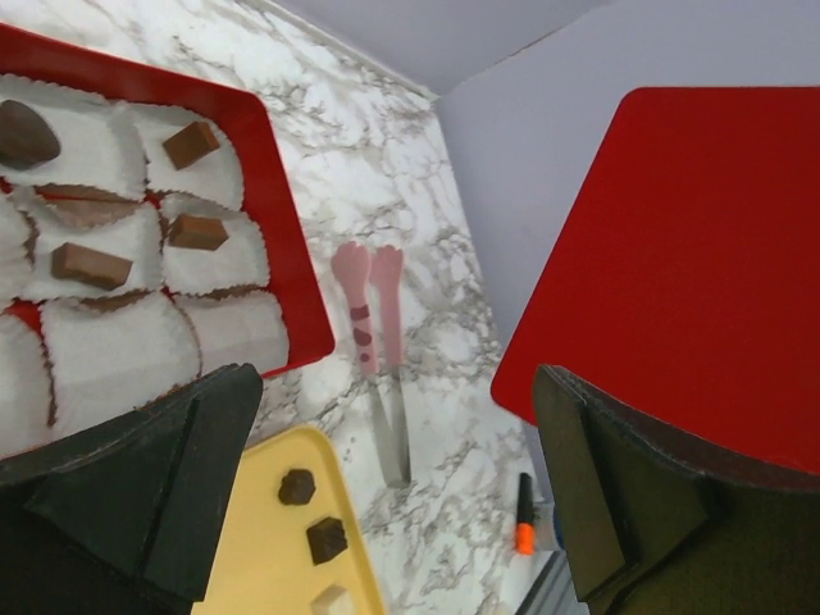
**Advancing 11 centimeters: do the gripper fingertips pass the red box at x=32, y=57? (yes/no)**
No.

**Which way along the image's horizontal axis does the yellow tray at x=265, y=573 need to go to meet the red box at x=32, y=57? Reply with left or right.**
Left.

**In screen terms, is the yellow tray at x=265, y=573 up or down from the red box at x=32, y=57?**
Down.

